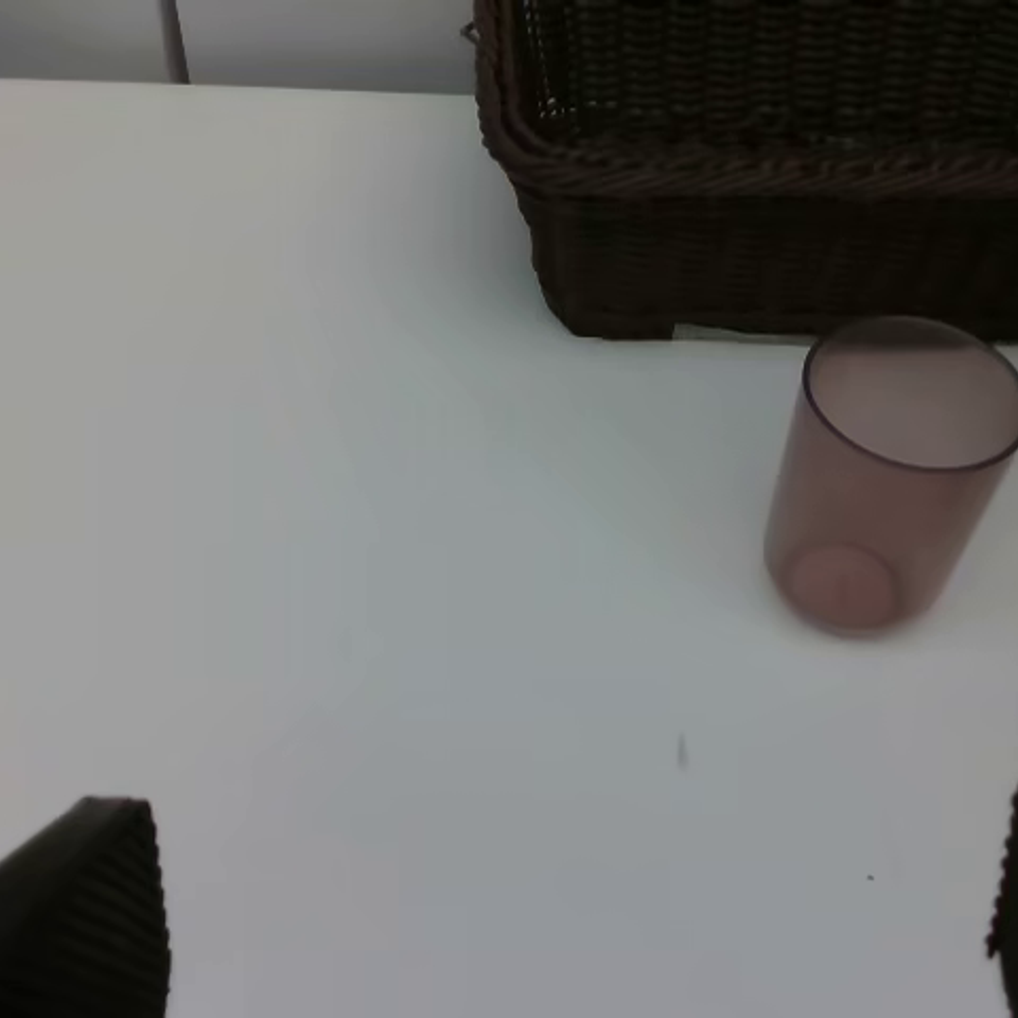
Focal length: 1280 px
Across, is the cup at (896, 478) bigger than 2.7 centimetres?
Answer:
yes
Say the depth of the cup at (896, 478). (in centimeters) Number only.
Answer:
37.7
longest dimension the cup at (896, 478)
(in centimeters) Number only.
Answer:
10.5
